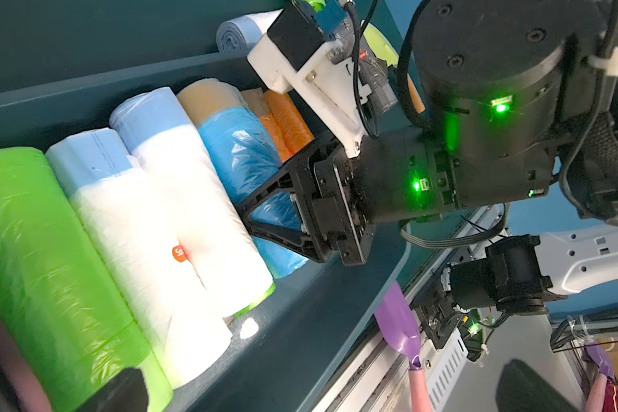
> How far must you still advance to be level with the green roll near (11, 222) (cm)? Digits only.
7.0
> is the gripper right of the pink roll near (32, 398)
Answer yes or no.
Yes
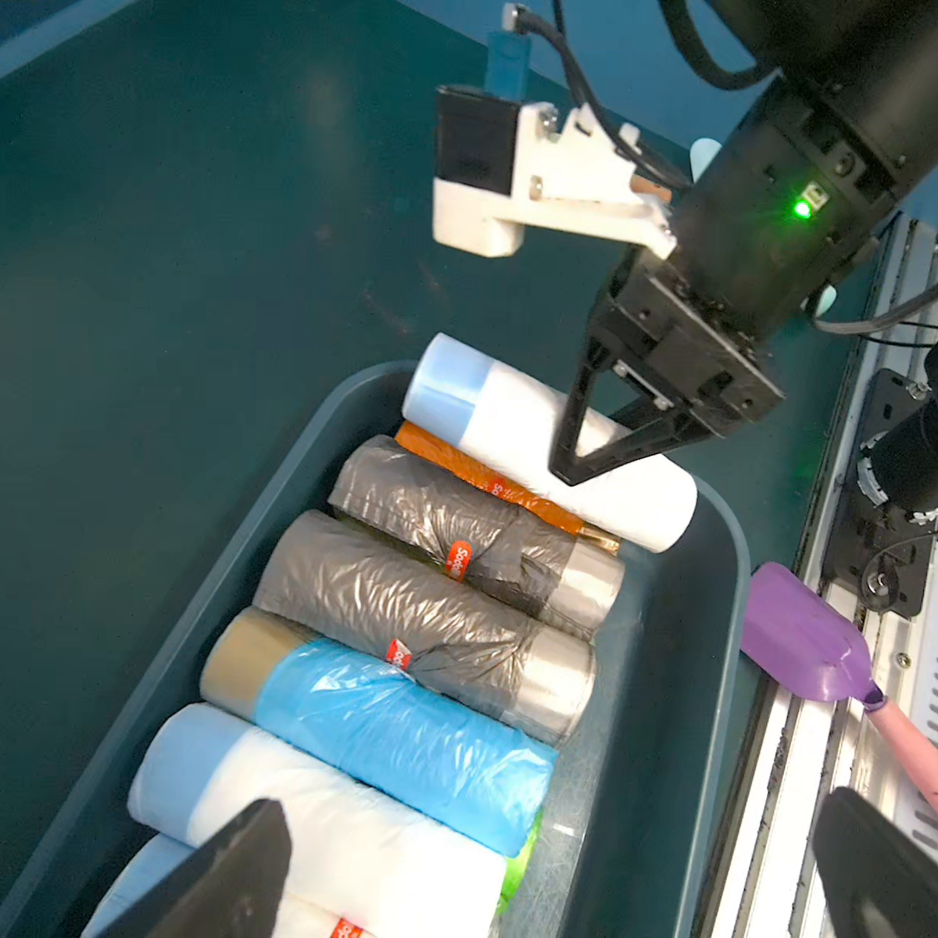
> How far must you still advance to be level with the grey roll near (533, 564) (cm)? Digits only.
15.2
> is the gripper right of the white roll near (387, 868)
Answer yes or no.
Yes
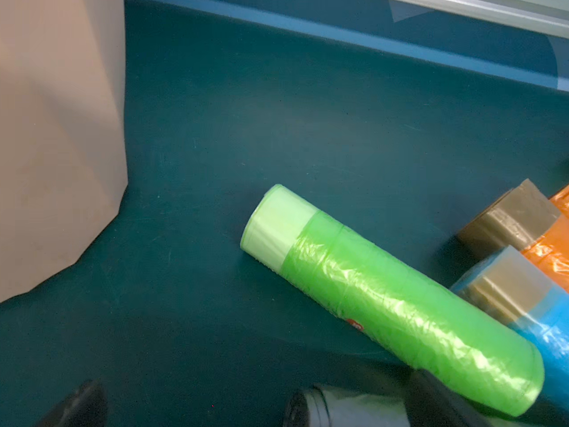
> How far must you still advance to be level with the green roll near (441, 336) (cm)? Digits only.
3.6
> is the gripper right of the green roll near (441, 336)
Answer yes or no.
No
